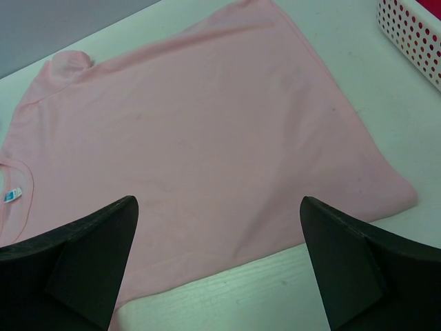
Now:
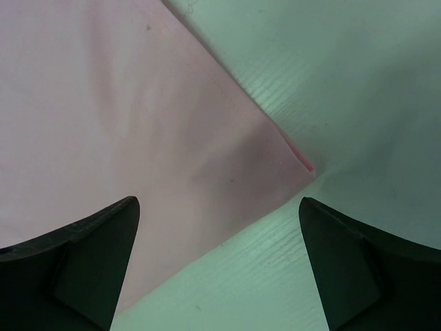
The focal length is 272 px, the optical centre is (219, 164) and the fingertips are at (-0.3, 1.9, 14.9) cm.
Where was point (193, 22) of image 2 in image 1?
[361, 115]
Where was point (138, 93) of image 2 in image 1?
[313, 134]
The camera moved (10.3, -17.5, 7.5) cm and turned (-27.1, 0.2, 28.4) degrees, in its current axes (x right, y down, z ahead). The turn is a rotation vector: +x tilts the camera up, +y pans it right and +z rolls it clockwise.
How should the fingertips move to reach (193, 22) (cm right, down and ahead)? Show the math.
Same point in image 1: (361, 115)
Lens distortion: small
Without the rotation = (361, 115) rotated by (27.1, -0.2, -28.4) degrees = (313, -129)
Shift in y = -129 - 22 = -151 px
Pixels from centre = -129 - 164 = -293 px
Depth = (focal length × move down - pixels from centre × move ahead) / shift = (272 × (-17.5) - (-293) × 7.5) / (-151) = (-4760 - (-2197.5)) / (-151) = -2562.5 / (-151) = 17.0 cm
Right of the camera = (x - centre x) × depth / focal length = (193 - 219) × 17.0 / 272 = -1.6 cm
Down from the camera = (y - centre y) × depth / focal length = (22 - 164) × 17.0 / 272 = -8.9 cm
From the fingertips = (right, down, depth) - fingertips = (-1.6, -8.9, 17.0) - (-0.3, 1.9, 14.9) = (-1.3, -10.8, 2.1) cm
Is that point where the fingertips would close? no
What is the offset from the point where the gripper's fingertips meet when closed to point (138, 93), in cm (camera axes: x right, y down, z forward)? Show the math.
Same point in image 1: (313, 134)
Lens distortion: small
Without the rotation = (313, 134) rotated by (27.1, -0.2, -28.4) degrees = (266, -65)
Shift in y = -65 - 93 = -158 px
Pixels from centre = -65 - 164 = -229 px
Depth = (focal length × move down - pixels from centre × move ahead) / shift = (272 × (-17.5) - (-229) × 7.5) / (-158) = (-4760 - (-1717.5)) / (-158) = -3042.5 / (-158) = 19.3 cm
Right of the camera = (x - centre x) × depth / focal length = (138 - 219) × 19.3 / 272 = -5.7 cm
Down from the camera = (y - centre y) × depth / focal length = (93 - 164) × 19.3 / 272 = -5.0 cm
From the fingertips = (right, down, depth) - fingertips = (-5.7, -5.0, 19.3) - (-0.3, 1.9, 14.9) = (-5.4, -6.9, 4.4) cm
Is that point where the fingertips would close? no
